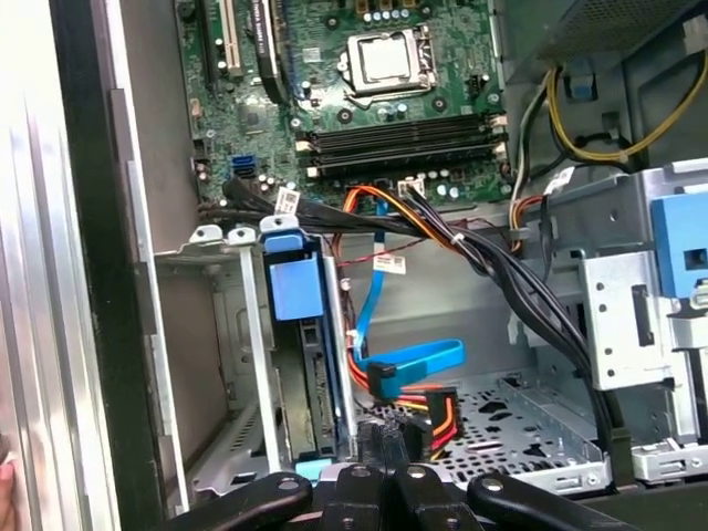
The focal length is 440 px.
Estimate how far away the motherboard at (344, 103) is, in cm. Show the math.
True size ≈ 24.3 cm
Edge pixels: (189, 103), (502, 103)
Size in the image = 502 - 189 = 313 px
Depth = focal length * true size / size in the image = 440 * 24.3 / 313 = 34.2 cm
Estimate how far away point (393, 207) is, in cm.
29.8
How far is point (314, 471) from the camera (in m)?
0.197
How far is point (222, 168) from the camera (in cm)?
33.8
